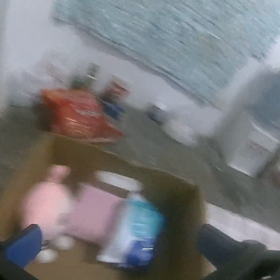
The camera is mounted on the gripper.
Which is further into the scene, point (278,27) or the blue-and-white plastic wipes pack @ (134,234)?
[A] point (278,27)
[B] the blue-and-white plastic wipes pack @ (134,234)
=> A
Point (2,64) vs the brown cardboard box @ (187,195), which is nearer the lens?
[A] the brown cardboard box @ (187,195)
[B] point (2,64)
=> A
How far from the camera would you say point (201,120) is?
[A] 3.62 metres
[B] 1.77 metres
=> B
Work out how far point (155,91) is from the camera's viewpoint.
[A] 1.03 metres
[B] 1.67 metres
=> B
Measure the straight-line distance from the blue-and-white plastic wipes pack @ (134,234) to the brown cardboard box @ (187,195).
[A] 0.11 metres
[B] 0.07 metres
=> A
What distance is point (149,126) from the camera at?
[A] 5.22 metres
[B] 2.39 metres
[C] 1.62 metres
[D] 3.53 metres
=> C
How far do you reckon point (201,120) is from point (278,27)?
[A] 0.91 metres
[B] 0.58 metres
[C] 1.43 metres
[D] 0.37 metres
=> A
